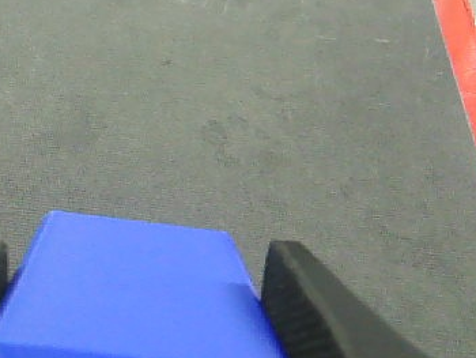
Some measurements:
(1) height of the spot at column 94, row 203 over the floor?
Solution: 0.0 centimetres
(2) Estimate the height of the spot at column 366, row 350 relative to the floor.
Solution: 28.6 centimetres
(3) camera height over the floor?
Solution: 36.5 centimetres
